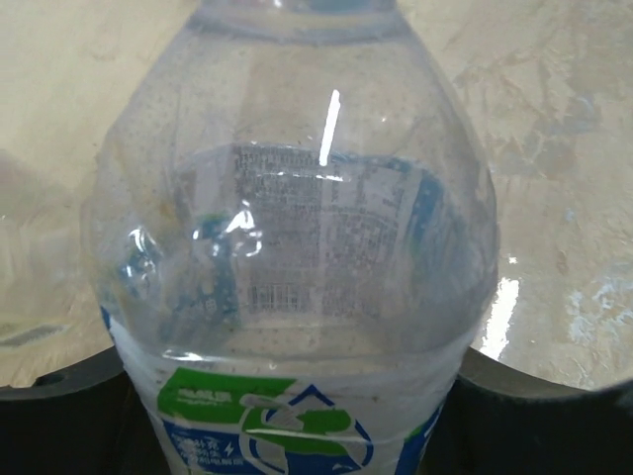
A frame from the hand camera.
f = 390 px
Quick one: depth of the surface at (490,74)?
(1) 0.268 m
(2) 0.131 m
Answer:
(1)
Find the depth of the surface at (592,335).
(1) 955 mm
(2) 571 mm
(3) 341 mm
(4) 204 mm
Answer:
(4)
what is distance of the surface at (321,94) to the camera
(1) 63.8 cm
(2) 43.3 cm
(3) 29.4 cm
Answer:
(3)
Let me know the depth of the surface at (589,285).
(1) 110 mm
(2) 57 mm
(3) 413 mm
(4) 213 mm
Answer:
(4)
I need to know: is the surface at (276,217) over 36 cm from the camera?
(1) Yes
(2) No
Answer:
(2)
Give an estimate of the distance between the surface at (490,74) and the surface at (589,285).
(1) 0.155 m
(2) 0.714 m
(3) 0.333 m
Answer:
(1)
